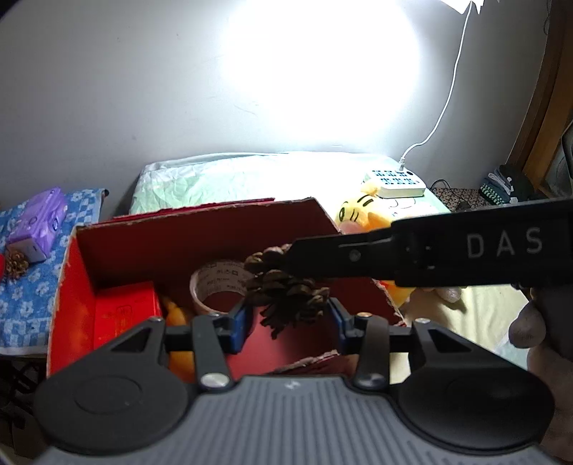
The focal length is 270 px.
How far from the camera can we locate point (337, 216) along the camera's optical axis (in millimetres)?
387

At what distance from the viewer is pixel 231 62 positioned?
509mm

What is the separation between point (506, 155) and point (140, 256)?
5.555ft

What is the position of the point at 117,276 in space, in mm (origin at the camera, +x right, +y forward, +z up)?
(-217, 272, -47)

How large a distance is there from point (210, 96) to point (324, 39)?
318 mm

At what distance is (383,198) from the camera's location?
24.73 inches

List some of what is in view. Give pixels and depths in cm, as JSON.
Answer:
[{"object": "white power strip", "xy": [394, 182], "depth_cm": 63.4}, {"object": "small red box", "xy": [125, 311], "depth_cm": 24.9}, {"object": "open red cardboard box", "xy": [201, 233], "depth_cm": 29.0}, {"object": "brown pine cone", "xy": [286, 297], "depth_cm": 13.3}]

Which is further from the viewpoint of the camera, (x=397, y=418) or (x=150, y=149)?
(x=150, y=149)

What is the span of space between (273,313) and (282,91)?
0.620 meters

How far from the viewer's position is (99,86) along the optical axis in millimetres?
413

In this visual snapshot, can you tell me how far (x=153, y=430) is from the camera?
0.124ft

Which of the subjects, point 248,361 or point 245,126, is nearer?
point 248,361

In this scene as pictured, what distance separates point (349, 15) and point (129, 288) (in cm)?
75.3

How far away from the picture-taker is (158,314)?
0.861 feet

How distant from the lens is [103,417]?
37 mm

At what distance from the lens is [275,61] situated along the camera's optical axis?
0.541 meters

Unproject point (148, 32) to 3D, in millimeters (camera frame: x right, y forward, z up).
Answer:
(-319, 383, 449)

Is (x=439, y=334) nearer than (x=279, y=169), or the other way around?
(x=439, y=334)
